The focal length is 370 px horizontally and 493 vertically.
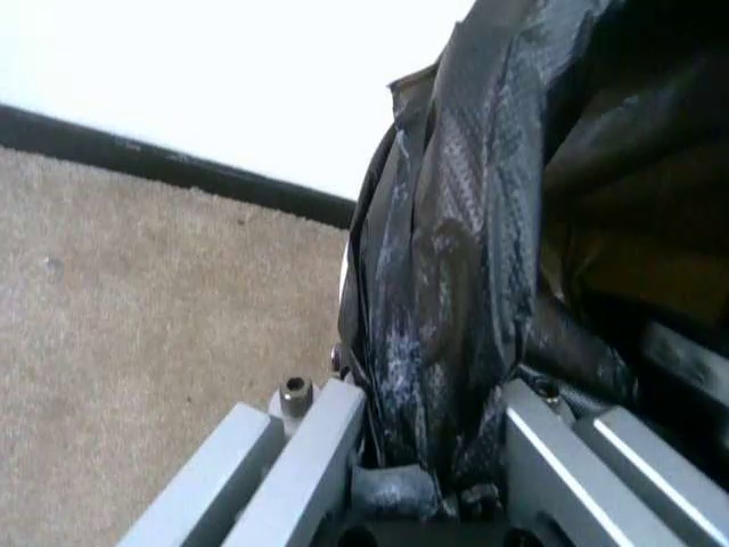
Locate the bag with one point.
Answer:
(456, 227)

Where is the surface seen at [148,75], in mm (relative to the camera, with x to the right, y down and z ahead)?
(-266, -188, 452)

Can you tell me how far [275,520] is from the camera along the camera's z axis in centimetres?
6.1

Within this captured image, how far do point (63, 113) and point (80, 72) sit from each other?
0.069m

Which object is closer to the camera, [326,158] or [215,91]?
[215,91]

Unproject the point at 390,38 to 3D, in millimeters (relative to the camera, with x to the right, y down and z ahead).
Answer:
(31, -208, 425)

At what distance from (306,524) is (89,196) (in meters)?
0.602

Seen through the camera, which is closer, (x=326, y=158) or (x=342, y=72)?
(x=342, y=72)

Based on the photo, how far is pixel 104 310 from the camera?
0.467m

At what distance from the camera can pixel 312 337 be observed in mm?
555

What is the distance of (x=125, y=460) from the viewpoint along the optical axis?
416mm

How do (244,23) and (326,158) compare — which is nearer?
(244,23)

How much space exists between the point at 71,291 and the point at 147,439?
0.177 m

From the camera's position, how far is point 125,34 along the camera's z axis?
41.7cm

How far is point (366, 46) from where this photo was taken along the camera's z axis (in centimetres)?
43.2

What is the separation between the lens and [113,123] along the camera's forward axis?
0.498m

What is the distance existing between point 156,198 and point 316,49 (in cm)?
30.2

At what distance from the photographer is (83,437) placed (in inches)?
16.14
